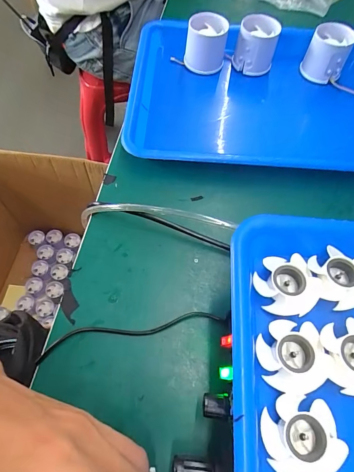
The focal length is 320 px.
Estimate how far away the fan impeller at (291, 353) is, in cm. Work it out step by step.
Endpoints: (291, 321), (291, 394)
True size ≈ 4.6 cm
Apparent size = 394 - 321 = 73 px
Depth = focal length × true size / apparent size = 320 × 4.6 / 73 = 20.2 cm
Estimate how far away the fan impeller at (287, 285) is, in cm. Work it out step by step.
Endpoints: (252, 285), (321, 285)
True size ≈ 4.9 cm
Apparent size = 321 - 252 = 69 px
Depth = focal length × true size / apparent size = 320 × 4.9 / 69 = 22.7 cm
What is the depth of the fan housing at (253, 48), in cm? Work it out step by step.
Endpoints: (265, 14), (246, 75)
True size ≈ 8.4 cm
Apparent size = √((265 - 246)² + (75 - 14)²) = 64 px
Depth = focal length × true size / apparent size = 320 × 8.4 / 64 = 42.0 cm
